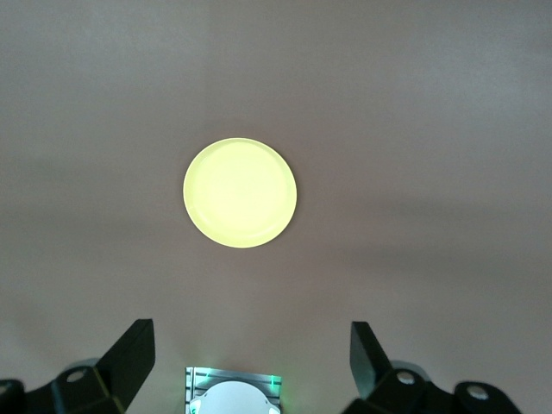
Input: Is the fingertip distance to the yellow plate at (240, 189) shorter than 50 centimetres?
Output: Yes
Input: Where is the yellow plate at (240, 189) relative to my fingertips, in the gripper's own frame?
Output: Left 4.9 centimetres; up 4.5 centimetres; forward 40.2 centimetres
